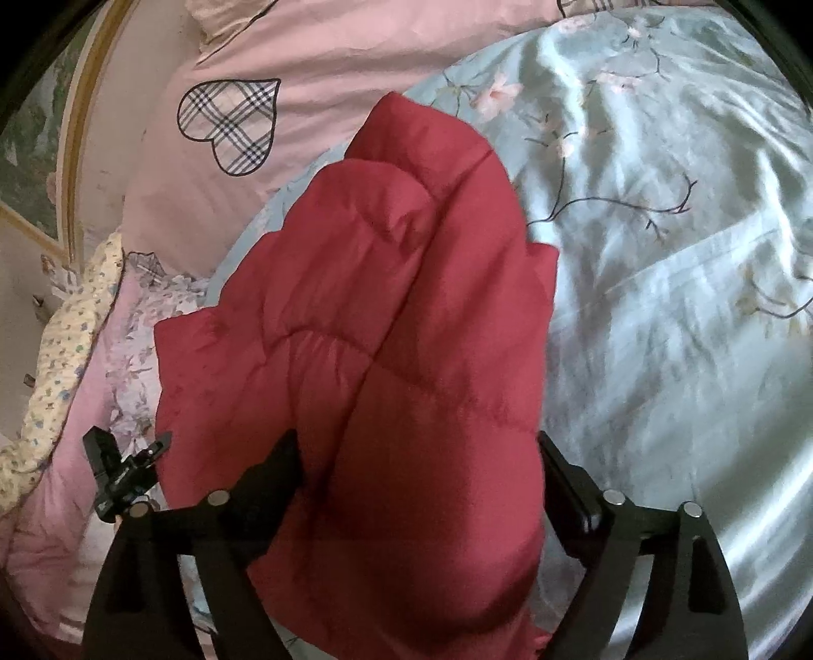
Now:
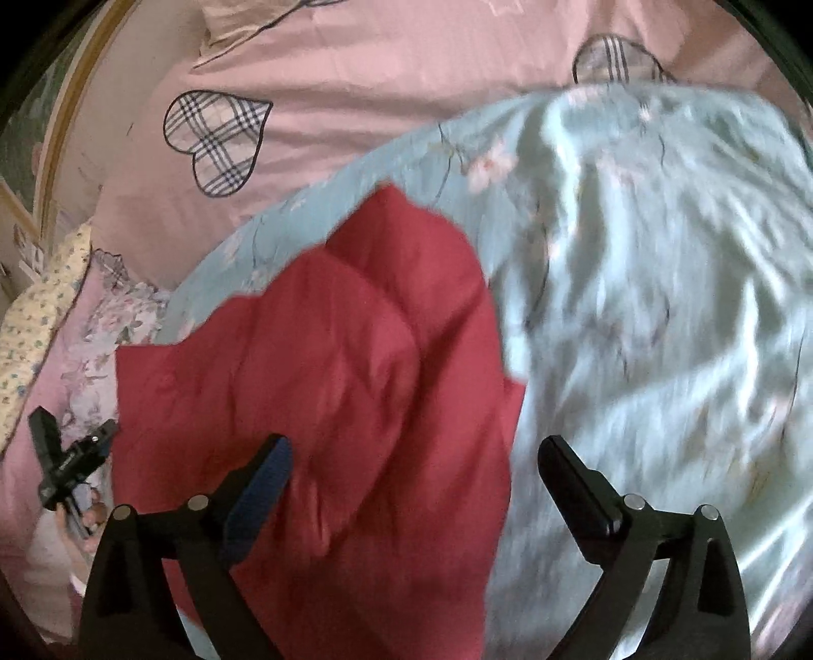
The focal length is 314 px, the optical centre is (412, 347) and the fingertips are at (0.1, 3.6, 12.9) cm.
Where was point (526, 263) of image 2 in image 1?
[543, 165]
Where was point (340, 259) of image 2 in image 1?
[355, 158]
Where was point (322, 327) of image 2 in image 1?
[343, 207]
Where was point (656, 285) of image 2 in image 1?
[672, 163]
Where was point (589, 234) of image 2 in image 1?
[599, 132]
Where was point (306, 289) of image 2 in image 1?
[329, 192]
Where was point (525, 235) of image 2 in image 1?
[539, 143]
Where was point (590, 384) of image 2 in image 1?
[625, 252]
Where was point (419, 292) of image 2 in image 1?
[428, 157]
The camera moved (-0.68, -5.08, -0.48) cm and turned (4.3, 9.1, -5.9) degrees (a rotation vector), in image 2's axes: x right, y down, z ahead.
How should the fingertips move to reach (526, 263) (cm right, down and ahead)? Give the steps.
Same point in image 1: (543, 165)
Lens distortion: too large to triangulate
Depth by eye: about 22.6 cm
Right of the camera: about 8.8 cm
Down from the camera: about -6.6 cm
From the fingertips = (right, down, depth) - fingertips = (8.8, -6.6, 22.6) - (0.1, 3.6, 12.9) = (8.7, -10.2, 9.7) cm
Between the fingers? no
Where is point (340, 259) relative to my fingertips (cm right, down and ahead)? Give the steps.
Same point in image 1: (355, 158)
Lens distortion: too large to triangulate
Depth by eye: about 15.3 cm
Right of the camera: about -3.7 cm
Down from the camera: about -4.5 cm
From the fingertips = (right, down, depth) - fingertips = (-3.7, -4.5, 15.3) - (0.1, 3.6, 12.9) = (-3.8, -8.1, 2.4) cm
Between the fingers? no
